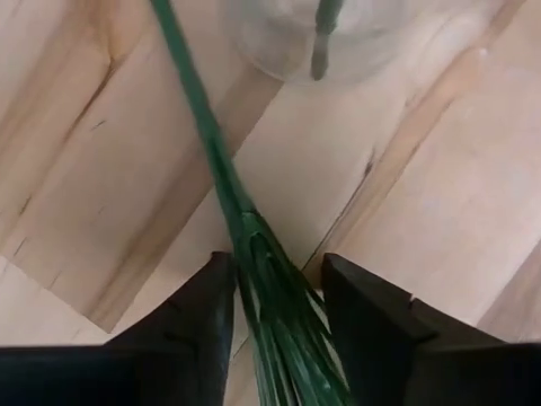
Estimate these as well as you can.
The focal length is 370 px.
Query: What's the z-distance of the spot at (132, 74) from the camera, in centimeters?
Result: 11.1 centimeters
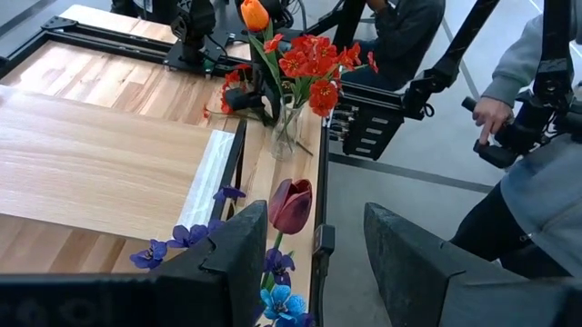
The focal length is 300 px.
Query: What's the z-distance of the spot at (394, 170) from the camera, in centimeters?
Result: 188.5 centimeters
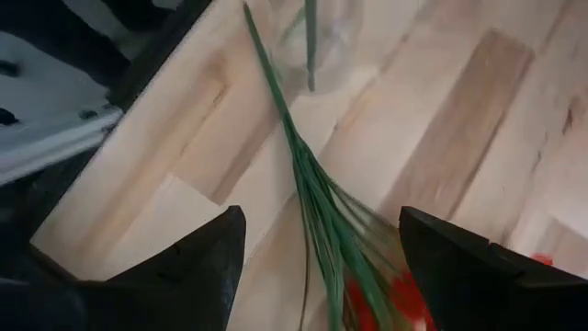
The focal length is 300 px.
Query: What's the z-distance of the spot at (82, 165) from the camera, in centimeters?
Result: 20.8 centimeters
